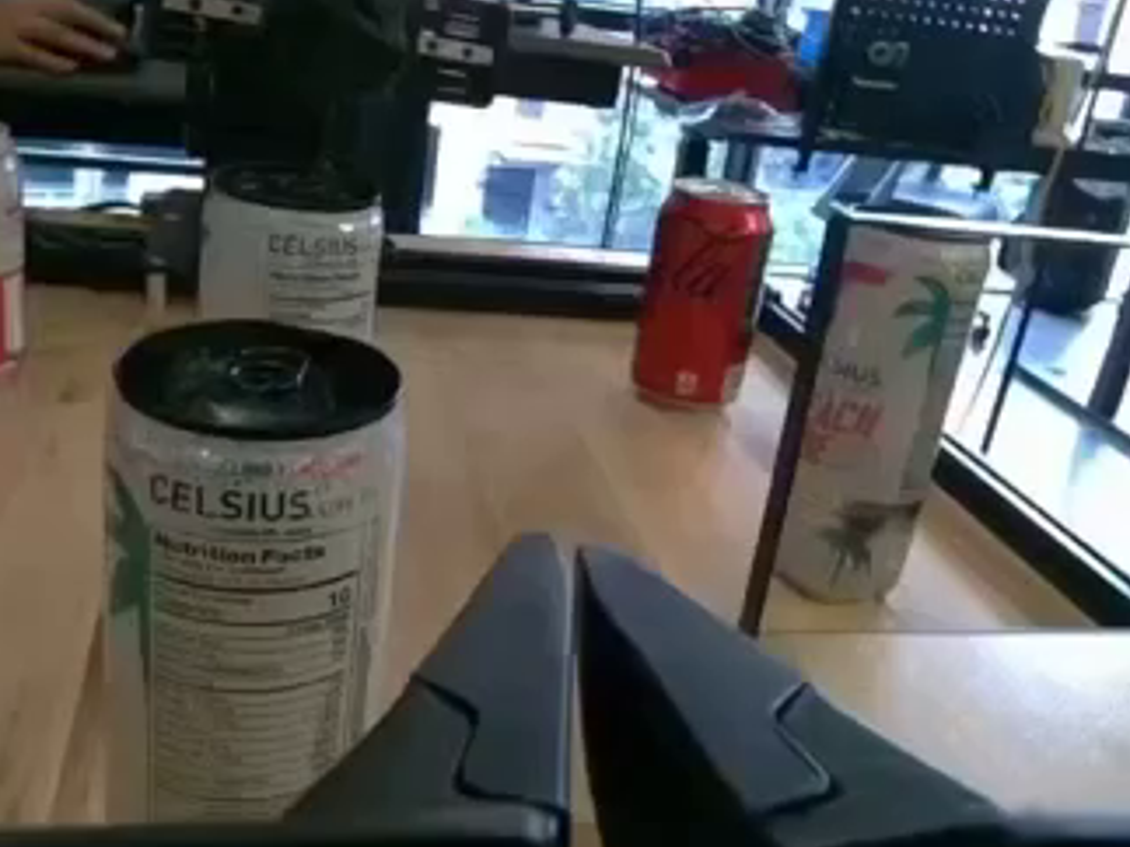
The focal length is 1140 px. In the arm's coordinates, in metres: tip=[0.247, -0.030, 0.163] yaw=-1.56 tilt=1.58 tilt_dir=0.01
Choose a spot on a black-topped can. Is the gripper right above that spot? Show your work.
Black-topped can: pixel (250, 572)
Spot straight below the gripper: below the picture
Gap right in the picture ~ -0.045 m
Gap up in the picture ~ 0.076 m
Picture right, in the arm's axes = (cos(yaw), sin(yaw)) = (cos(-1.56), sin(-1.56)) = (0.011, -1.000)
Picture up, in the arm's axes = (-sin(yaw), cos(yaw)) = (1.000, 0.011)
Move = gap right * picture right + gap up * picture up = -0.045 * (0.011, -1.000) + 0.076 * (1.000, 0.011) = (0.076, 0.046) m
New position = tip + move = (0.247, -0.030) + (0.076, 0.046) = (0.323, 0.016) m
Length of the move = sqrt(0.076**2 + 0.046**2) = 0.089 m
Lined up (within 0.02 m)? 0.089 >= 0.02, so no
